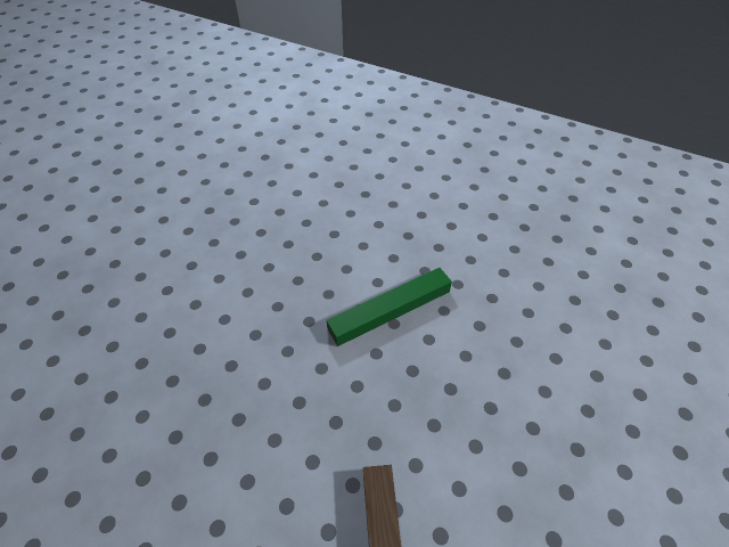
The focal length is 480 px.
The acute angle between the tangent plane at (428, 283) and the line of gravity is 90 deg.
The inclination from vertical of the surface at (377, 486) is 90 deg.
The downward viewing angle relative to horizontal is 52 deg.
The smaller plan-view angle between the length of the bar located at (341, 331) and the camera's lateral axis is 29 deg.
